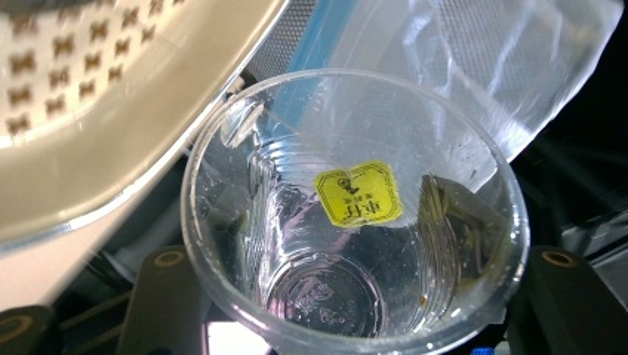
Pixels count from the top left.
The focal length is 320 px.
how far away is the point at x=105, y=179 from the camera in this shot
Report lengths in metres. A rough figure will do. 0.12 m
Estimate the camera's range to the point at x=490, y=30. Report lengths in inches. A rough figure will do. 7 in
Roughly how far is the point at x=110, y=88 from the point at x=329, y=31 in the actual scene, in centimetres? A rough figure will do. 13 cm
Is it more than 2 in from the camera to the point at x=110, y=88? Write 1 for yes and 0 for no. 1
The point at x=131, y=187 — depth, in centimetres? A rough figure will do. 12 cm
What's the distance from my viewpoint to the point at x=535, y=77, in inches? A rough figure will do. 7 in
